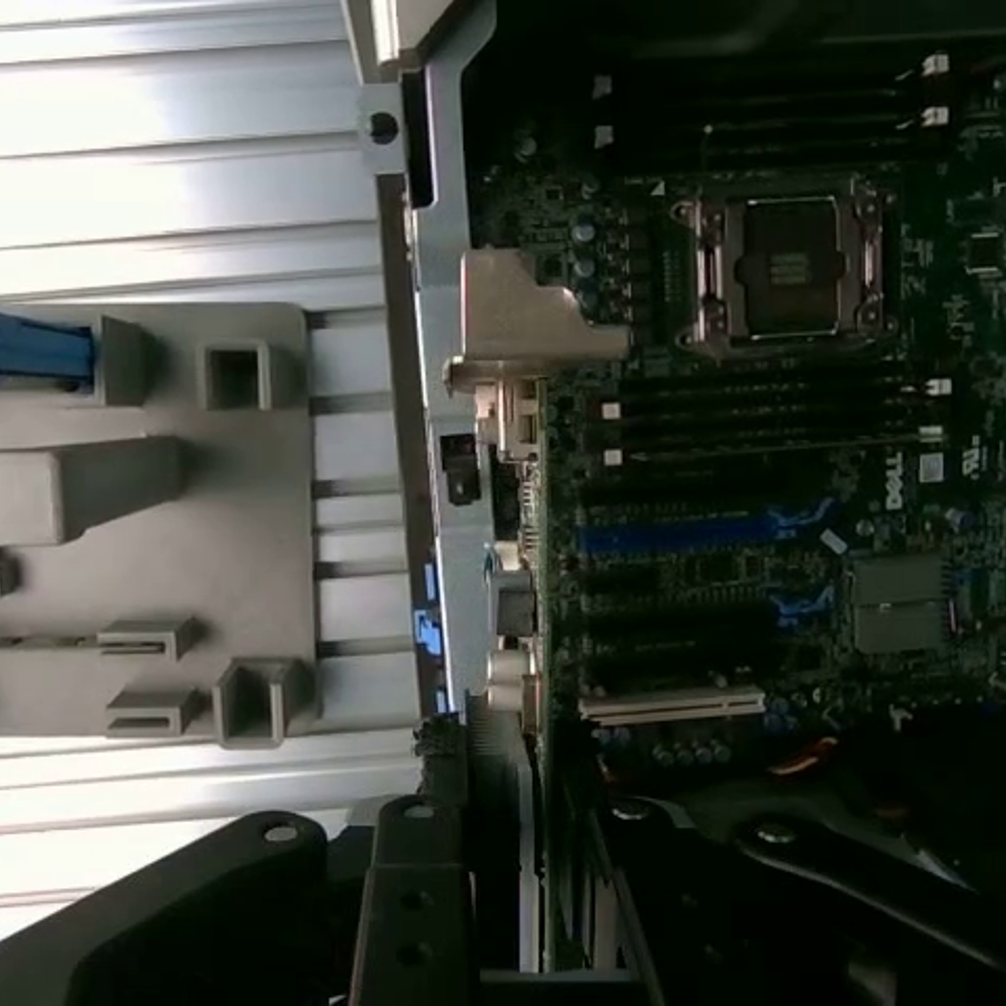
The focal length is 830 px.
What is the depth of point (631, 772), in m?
0.395
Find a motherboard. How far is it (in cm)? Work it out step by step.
Pixel: (801, 514)
Opposite edges: (782, 165), (859, 723)
Size in the image = sqrt((859 - 782)^2 + (723 - 165)^2) = 563 px
Actual size: about 26.3 cm
Depth = focal length * actual size / size in the image = 830 * 26.3 / 563 = 38.8 cm
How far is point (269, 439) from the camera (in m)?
0.388
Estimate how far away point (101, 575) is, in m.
0.394
